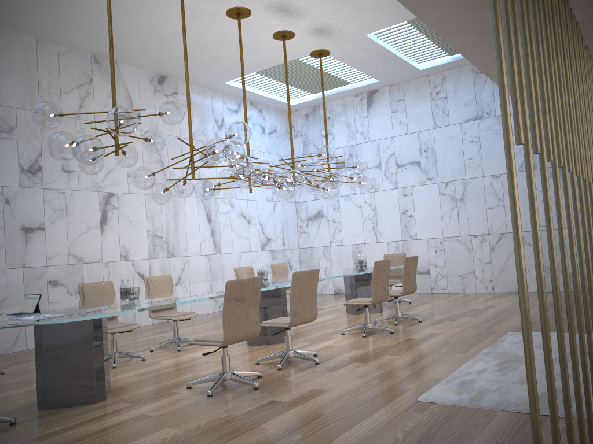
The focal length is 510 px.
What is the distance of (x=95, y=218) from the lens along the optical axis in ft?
29.5

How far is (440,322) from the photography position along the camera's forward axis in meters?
7.55

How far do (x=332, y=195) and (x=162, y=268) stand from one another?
13.1 feet

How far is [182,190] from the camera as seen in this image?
659cm

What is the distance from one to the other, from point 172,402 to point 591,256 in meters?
3.38

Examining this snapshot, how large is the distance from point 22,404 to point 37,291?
377 centimetres

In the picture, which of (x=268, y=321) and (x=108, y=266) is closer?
(x=268, y=321)

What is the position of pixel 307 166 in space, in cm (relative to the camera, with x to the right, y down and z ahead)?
(18, -88, 812)

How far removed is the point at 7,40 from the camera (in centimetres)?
802

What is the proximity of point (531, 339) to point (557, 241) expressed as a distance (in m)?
10.1

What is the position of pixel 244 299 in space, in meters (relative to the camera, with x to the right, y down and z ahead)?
(-0.47, 0.70, 4.67)

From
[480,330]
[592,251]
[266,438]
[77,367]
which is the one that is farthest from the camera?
[480,330]

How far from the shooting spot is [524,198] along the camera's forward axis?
10.6 meters

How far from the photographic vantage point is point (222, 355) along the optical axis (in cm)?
479

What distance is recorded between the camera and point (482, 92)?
11107 mm

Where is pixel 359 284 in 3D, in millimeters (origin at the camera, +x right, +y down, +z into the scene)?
(1109, 1098, 9062)

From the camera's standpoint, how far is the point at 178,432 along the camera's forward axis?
3596 mm

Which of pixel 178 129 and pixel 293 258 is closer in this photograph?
pixel 178 129

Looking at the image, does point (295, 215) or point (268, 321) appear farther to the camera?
point (295, 215)

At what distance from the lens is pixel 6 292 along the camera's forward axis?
7.67 m

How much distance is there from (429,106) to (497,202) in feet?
8.82

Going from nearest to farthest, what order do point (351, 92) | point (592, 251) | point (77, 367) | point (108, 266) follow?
point (592, 251)
point (77, 367)
point (108, 266)
point (351, 92)

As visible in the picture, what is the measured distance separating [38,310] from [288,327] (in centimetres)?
235
